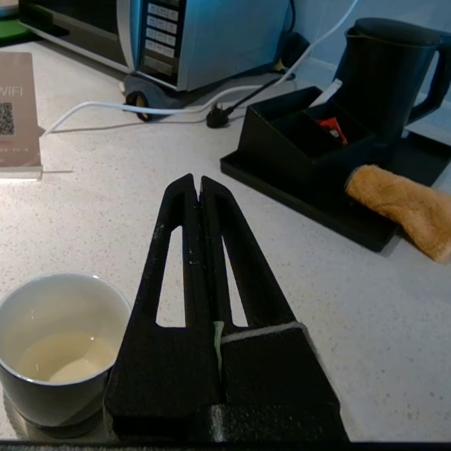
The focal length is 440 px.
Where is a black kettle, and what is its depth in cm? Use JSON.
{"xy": [390, 49], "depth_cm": 58.1}
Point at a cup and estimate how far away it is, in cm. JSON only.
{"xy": [61, 318], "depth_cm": 30.8}
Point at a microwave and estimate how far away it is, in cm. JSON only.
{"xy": [181, 24], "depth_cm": 68.8}
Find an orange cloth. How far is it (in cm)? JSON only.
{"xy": [438, 219], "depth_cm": 51.1}
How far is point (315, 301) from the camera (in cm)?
44.7
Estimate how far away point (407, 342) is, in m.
0.416
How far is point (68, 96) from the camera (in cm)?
77.3
